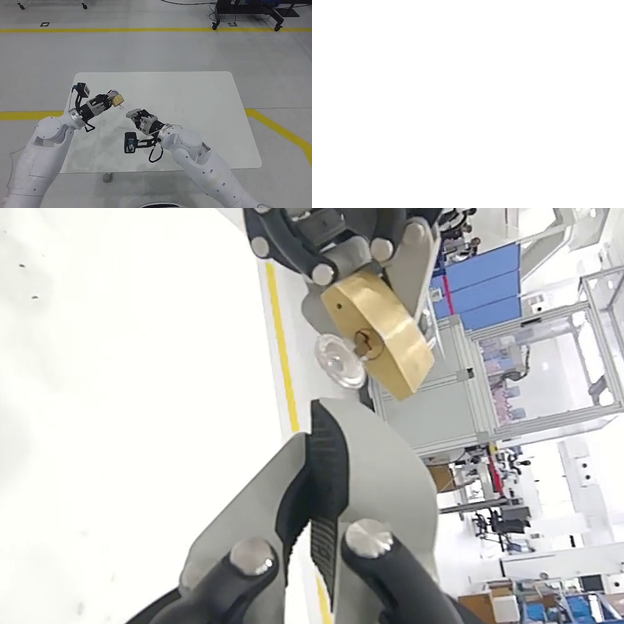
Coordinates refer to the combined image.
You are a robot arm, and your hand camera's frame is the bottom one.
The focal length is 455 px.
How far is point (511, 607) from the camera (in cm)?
496.4
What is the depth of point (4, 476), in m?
0.276
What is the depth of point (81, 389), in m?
0.342
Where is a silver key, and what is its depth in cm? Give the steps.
Pixel: (336, 360)
Endpoints: (317, 338), (360, 387)
Size in pixels = √((360 - 317)² + (387 - 338)²) = 65 px
Physical size ≈ 2.4 cm
Depth = focal length · physical size / size in pixels = 455 · 2.4 / 65 = 16.8 cm
